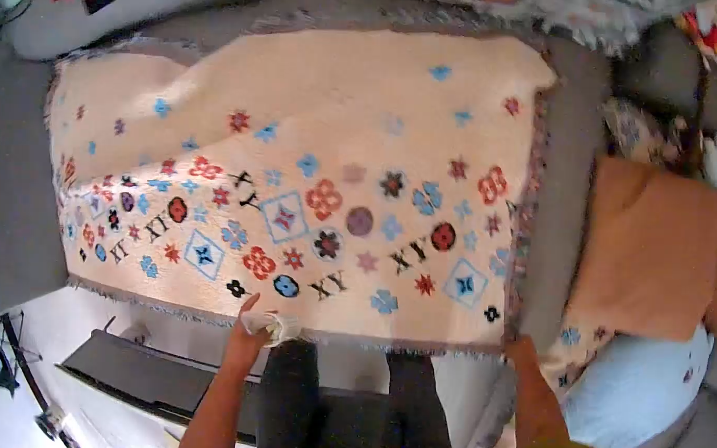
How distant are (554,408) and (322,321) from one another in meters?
0.47

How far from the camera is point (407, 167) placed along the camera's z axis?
0.54 m

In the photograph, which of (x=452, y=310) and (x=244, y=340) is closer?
(x=244, y=340)

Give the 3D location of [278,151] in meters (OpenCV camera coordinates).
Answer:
(-0.138, -0.128, 0.536)

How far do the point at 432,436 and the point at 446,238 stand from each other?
1.320ft

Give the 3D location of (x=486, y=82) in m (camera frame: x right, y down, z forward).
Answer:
(0.226, -0.259, 0.506)

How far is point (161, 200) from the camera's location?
0.57 metres

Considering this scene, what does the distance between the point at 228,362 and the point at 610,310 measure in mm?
874

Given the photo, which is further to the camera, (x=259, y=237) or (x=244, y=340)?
(x=259, y=237)

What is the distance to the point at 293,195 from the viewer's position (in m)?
0.56

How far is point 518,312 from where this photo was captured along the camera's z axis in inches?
24.14

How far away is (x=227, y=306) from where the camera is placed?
0.66m

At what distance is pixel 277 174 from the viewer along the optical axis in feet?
1.80

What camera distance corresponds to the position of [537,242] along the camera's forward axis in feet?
1.89

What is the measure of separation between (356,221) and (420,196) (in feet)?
0.40

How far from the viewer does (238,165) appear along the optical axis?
0.55 metres

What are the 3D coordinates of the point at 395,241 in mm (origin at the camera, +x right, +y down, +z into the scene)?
(67, 32, 576)

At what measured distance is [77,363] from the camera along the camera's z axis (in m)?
0.94

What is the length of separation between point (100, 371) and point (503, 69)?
68.73 inches

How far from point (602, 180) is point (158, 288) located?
1.07 m
